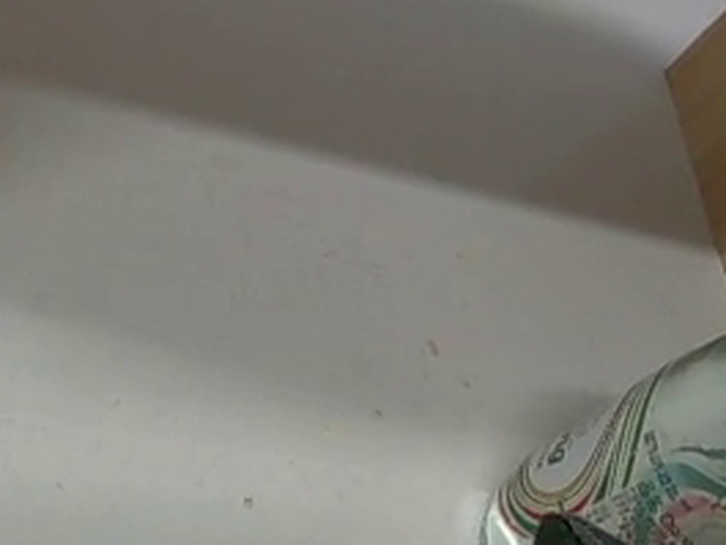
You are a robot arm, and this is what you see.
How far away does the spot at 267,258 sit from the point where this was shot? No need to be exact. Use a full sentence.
The spot at 267,258 appears at a camera distance of 39 cm.
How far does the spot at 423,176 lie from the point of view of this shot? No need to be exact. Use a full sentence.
The depth of the spot at 423,176 is 45 cm.
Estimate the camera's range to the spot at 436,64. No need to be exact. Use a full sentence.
Looking through the camera, the spot at 436,64 is about 50 cm away.
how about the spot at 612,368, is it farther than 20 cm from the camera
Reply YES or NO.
YES.
